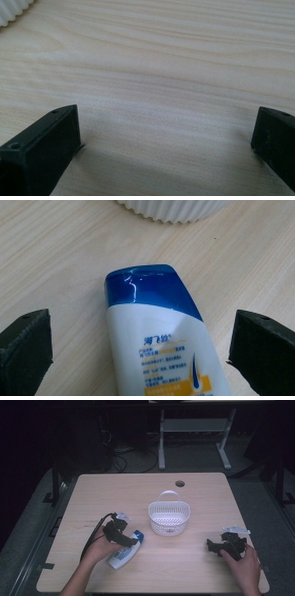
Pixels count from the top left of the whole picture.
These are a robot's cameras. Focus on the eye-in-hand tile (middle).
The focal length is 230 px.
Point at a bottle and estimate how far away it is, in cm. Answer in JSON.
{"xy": [172, 358], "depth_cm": 11.2}
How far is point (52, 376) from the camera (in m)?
0.139
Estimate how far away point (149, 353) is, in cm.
11.1
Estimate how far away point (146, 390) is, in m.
0.107
